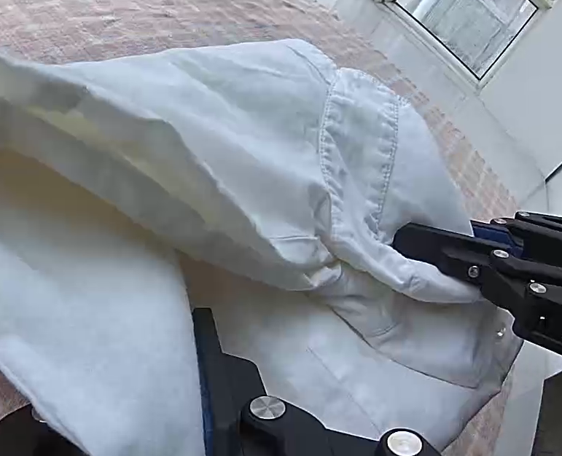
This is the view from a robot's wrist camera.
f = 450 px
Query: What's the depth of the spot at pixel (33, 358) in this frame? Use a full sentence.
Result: The distance from the camera to the spot at pixel (33, 358) is 7 cm.
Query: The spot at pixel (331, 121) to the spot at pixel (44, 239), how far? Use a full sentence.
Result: The vector from the spot at pixel (331, 121) to the spot at pixel (44, 239) has a length of 11 cm.
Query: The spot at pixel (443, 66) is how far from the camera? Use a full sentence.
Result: In camera coordinates, the spot at pixel (443, 66) has a depth of 113 cm.
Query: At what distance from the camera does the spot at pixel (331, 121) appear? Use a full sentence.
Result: The estimated depth of the spot at pixel (331, 121) from the camera is 17 cm.
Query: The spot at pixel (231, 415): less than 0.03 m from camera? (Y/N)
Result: N
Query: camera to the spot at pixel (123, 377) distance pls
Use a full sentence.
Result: In camera coordinates, the spot at pixel (123, 377) has a depth of 8 cm.
